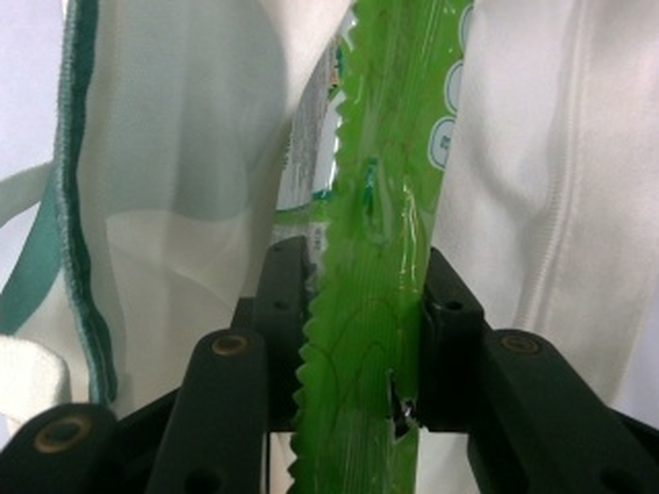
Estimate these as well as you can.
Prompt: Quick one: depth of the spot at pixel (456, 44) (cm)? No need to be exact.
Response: around 9cm

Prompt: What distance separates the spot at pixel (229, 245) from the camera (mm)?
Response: around 180mm

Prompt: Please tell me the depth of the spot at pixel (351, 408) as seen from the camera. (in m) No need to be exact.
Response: around 0.08m

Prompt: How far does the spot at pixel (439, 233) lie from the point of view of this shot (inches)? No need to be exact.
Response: around 6in

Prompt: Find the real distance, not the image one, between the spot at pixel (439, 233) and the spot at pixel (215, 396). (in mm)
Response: around 116mm

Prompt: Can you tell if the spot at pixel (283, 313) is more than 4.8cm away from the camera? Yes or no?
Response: yes

